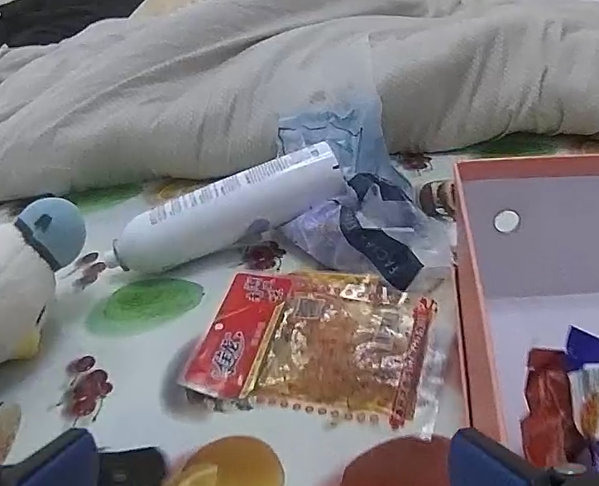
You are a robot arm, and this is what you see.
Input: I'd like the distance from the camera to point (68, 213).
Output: about 0.496 m
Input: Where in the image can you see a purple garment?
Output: not in view
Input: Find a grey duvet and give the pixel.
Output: (346, 59)
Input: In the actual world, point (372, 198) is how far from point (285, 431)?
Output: about 0.228 m
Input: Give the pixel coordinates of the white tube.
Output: (231, 207)
